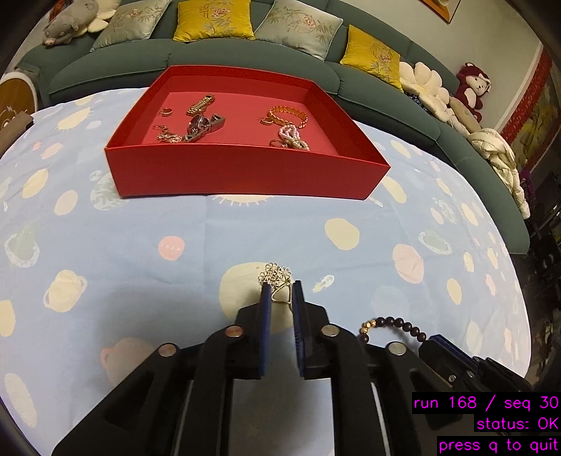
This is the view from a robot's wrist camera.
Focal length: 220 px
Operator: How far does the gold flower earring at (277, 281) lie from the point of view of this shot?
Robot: Around 142 mm.
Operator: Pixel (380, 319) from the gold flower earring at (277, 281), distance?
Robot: Around 83 mm.
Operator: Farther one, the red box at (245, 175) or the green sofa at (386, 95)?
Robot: The green sofa.
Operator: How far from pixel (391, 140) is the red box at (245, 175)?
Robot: Around 356 mm.
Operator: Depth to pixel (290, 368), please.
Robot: Around 113 mm.
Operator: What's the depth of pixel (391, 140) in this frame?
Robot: Around 368 mm.
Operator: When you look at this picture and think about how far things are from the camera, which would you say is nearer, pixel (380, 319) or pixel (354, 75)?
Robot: Pixel (380, 319).
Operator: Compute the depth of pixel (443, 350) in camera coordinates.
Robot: Around 103 mm.
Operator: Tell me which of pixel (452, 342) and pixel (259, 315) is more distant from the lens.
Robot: Pixel (452, 342).
